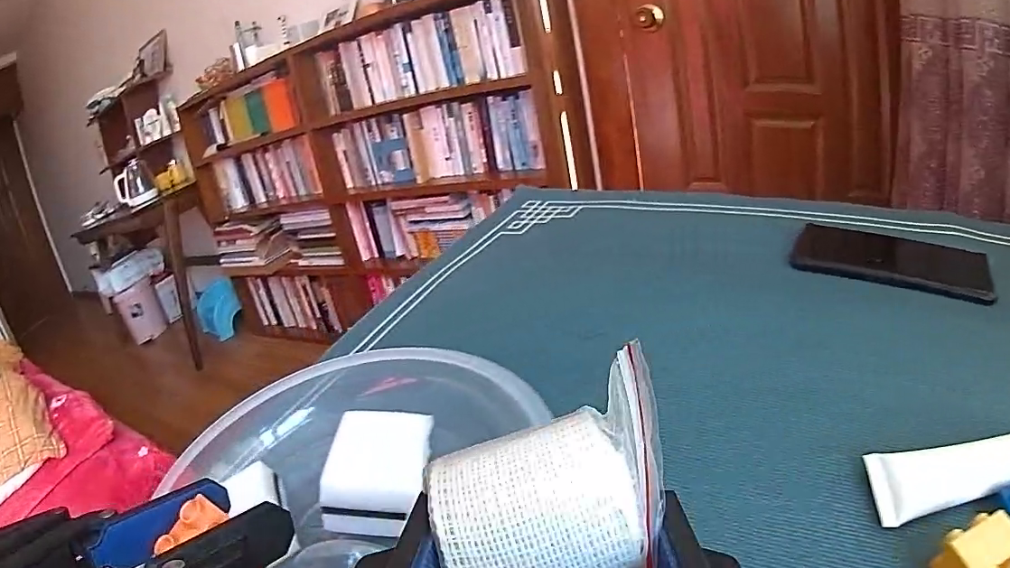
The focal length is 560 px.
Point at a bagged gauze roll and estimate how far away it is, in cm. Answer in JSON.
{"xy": [548, 512], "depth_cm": 10.2}
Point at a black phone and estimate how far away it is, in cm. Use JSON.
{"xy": [935, 267], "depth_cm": 33.5}
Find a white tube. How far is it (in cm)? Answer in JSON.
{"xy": [914, 484], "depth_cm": 19.6}
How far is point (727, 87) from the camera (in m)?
1.145
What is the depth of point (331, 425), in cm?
31.0
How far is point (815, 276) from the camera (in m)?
0.369
